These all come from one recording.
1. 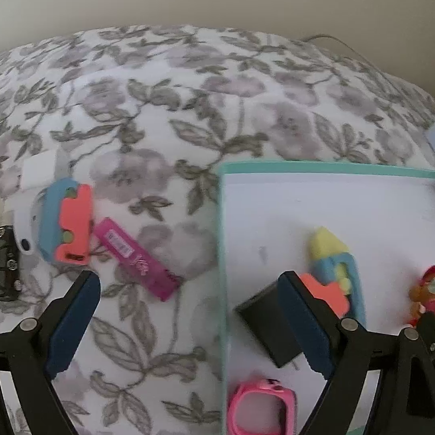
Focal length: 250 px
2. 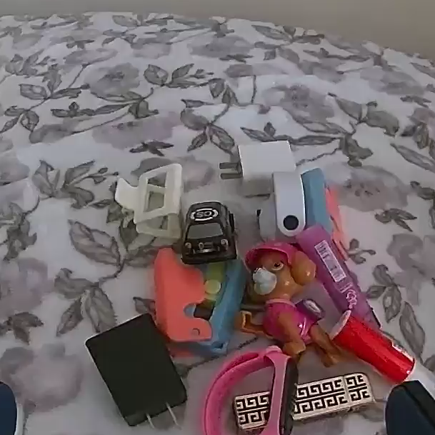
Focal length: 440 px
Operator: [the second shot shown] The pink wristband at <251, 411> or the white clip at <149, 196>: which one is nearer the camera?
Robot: the pink wristband
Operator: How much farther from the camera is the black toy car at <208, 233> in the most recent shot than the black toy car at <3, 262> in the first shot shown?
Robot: 9 cm
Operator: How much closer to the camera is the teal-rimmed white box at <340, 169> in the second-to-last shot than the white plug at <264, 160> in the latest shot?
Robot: 15 cm
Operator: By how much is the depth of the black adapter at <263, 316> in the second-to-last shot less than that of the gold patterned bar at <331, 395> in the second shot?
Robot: 9 cm
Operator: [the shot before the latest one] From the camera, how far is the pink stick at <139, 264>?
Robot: 18 cm
